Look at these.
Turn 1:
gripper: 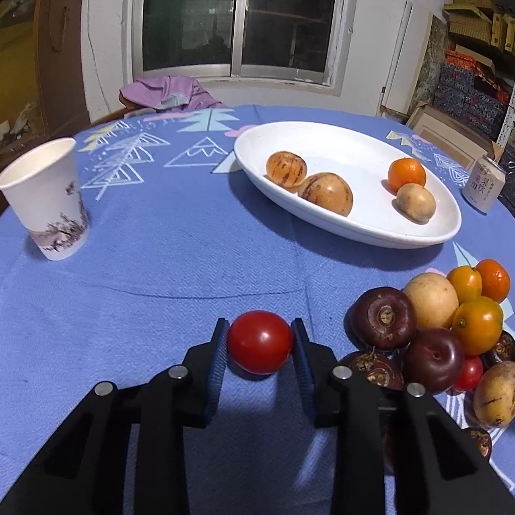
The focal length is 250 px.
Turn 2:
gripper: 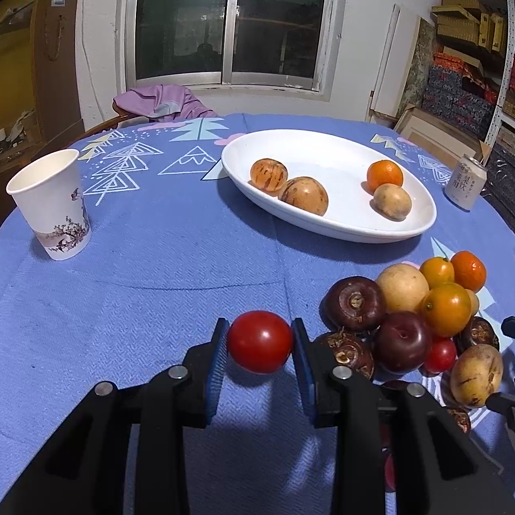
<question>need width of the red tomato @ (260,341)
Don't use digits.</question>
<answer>Three centimetres</answer>
